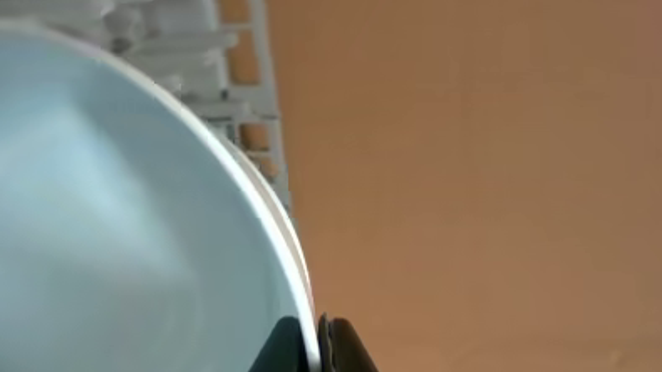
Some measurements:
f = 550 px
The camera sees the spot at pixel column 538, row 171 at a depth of 515 mm.
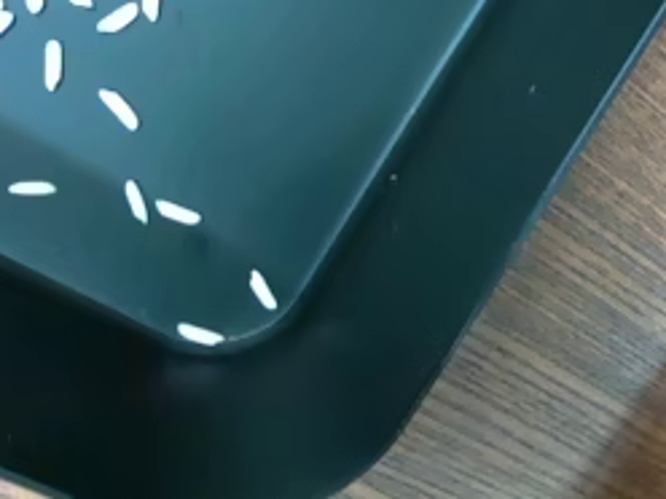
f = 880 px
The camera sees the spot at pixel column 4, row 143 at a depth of 138 mm.
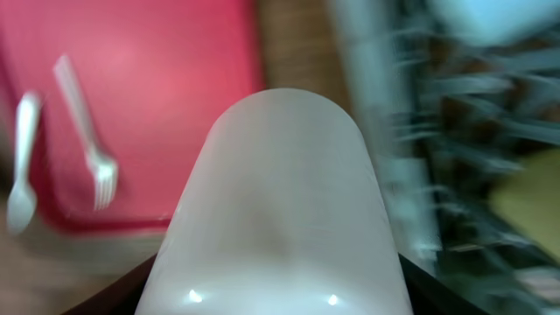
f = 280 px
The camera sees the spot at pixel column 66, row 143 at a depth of 333 mm.
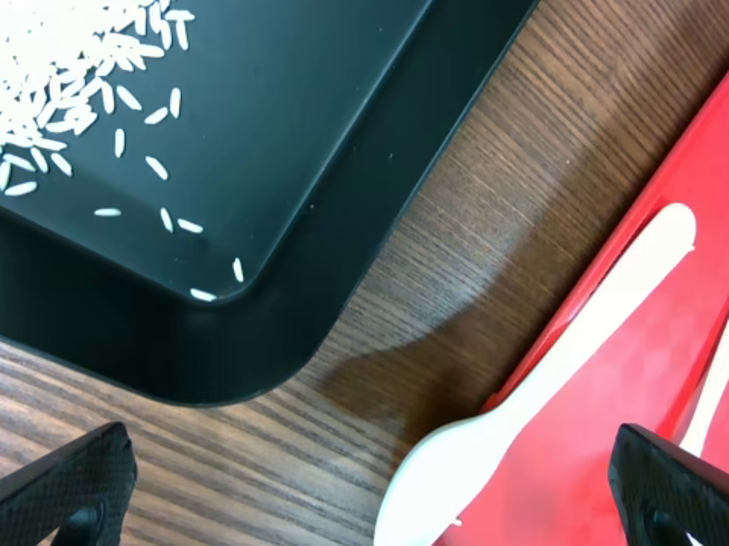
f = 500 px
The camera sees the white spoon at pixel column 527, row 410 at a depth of 155 mm.
